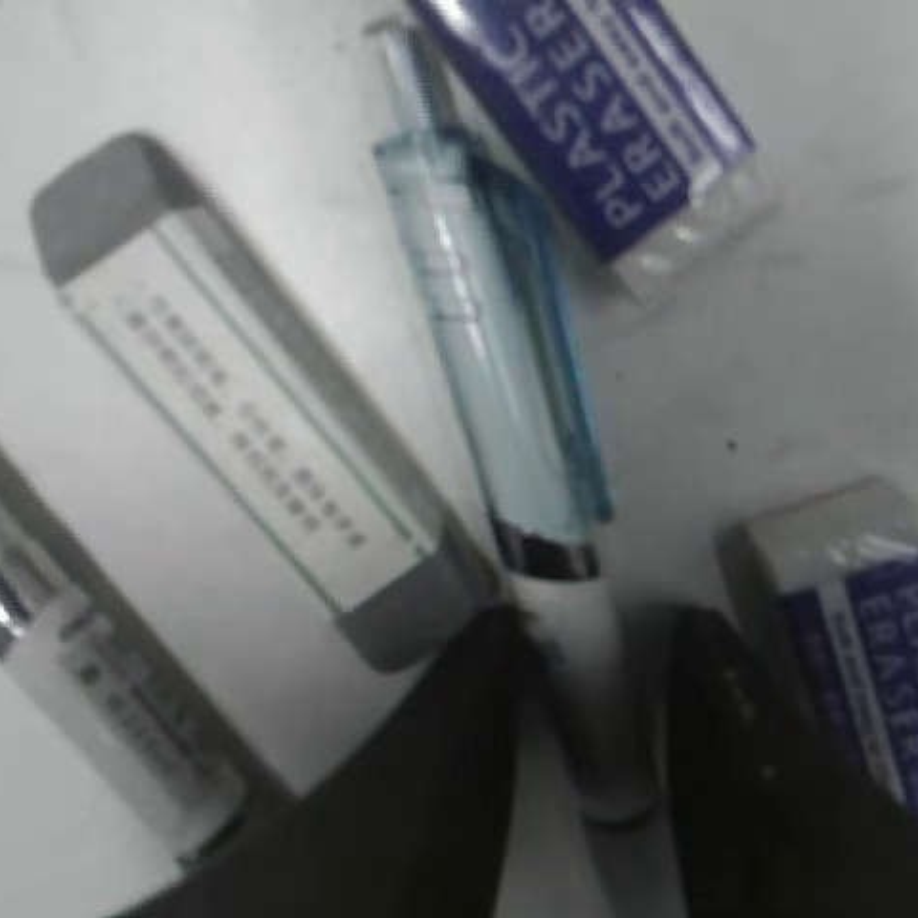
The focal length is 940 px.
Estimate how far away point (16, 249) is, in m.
0.104
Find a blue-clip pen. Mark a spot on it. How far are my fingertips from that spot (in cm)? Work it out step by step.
Where the fingertips would meet: at (591, 700), depth ≈ 12.0 cm
Blue-clip pen: at (431, 163), depth ≈ 10.0 cm
Ahead = object depth − fingertip depth = 10.0 − 12.0 = -2.0 cm
Right of the fingertips ≈ -1.7 cm
Down from the fingertips ≈ -6.3 cm
Total distance = √(ahead² + right² + down²) = √((-2.0)² + (-1.7)² + (-6.3)²) = 6.8 cm
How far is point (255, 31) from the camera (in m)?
0.100
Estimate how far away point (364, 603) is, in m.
0.107
